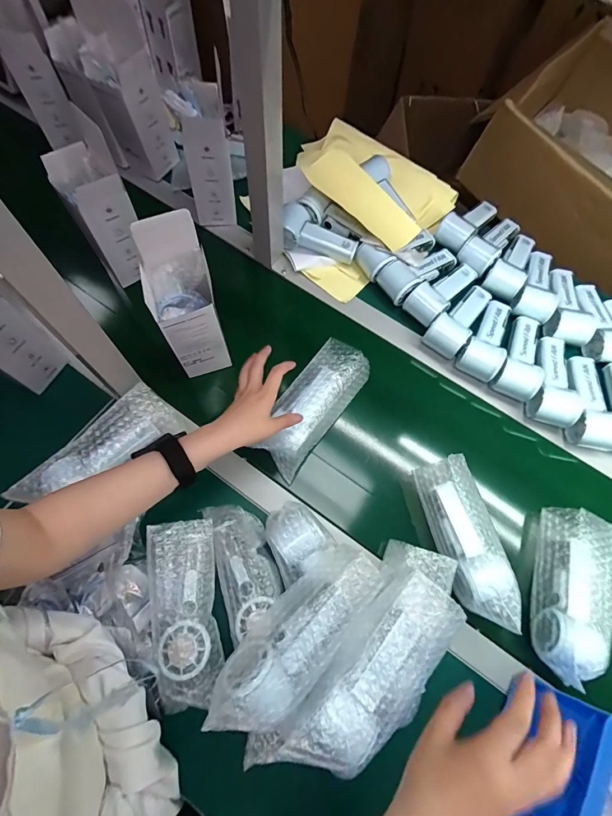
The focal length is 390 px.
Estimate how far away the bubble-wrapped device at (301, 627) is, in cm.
40.5
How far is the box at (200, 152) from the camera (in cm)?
65.1
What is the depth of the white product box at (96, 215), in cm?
60.3
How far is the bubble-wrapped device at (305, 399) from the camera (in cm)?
57.1
